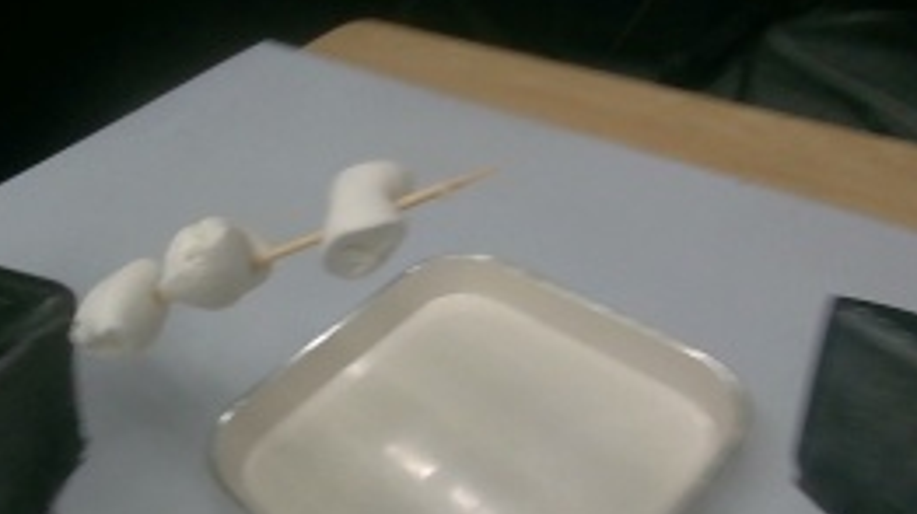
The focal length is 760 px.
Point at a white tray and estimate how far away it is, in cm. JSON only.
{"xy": [470, 456], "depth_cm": 27.8}
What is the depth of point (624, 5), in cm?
153.7
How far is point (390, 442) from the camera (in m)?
0.290
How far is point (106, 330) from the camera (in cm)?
19.1
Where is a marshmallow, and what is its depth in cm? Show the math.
Pixel: (215, 257)
Edges: (207, 305), (226, 223)
Apparent span = √((226 − 207)² + (305 − 223)²) = 84 px
Actual span ≈ 2.1 cm
Distance = focal length × actual span ÷ apparent span = 760 × 2.1 ÷ 84 = 19.0 cm
